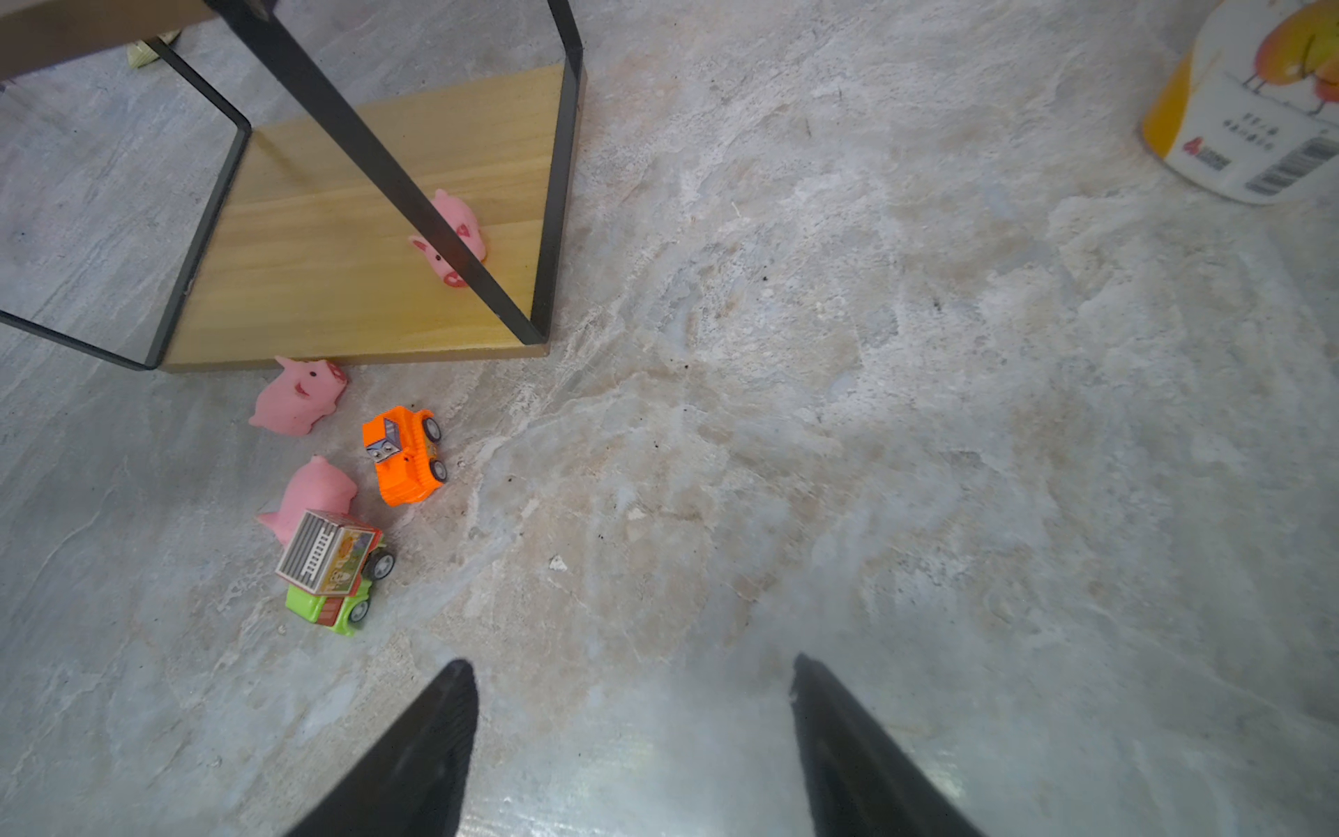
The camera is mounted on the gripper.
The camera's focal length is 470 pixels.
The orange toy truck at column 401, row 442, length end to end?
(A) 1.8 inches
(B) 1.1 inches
(A) 1.8 inches
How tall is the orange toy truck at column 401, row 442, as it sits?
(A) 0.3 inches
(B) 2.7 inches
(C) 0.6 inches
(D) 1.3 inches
(D) 1.3 inches
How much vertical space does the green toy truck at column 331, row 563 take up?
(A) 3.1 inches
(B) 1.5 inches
(B) 1.5 inches
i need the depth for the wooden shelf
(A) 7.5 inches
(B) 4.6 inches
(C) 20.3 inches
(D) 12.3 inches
(D) 12.3 inches
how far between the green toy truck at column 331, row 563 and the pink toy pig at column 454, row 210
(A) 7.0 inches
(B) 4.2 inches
(A) 7.0 inches
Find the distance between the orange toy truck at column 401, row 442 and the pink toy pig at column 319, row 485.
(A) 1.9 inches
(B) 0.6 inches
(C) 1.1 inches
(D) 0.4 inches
(A) 1.9 inches
